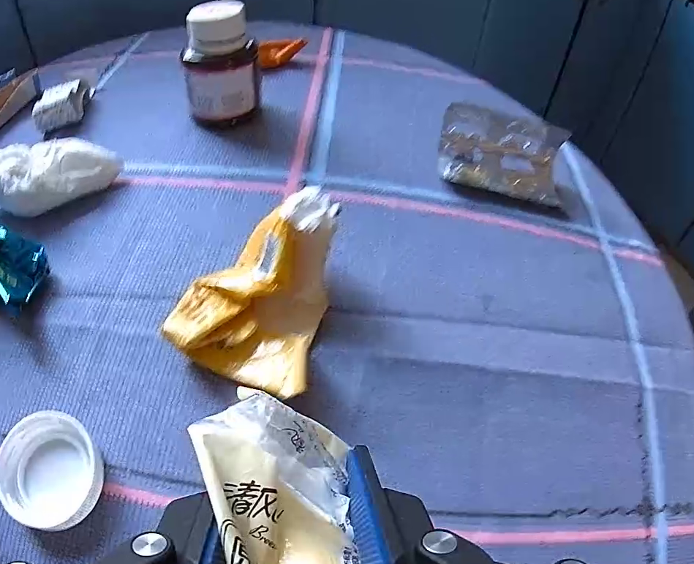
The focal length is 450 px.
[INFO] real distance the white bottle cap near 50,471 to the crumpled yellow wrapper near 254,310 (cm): 9.4
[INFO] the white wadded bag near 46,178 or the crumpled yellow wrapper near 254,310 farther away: white wadded bag
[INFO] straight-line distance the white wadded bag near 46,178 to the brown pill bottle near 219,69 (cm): 10.5
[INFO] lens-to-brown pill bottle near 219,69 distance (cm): 21.4
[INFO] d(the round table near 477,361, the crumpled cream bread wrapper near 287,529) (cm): 10.3
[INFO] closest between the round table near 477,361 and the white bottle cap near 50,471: white bottle cap
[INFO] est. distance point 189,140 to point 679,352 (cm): 28.8
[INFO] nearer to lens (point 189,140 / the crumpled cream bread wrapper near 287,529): crumpled cream bread wrapper near 287,529
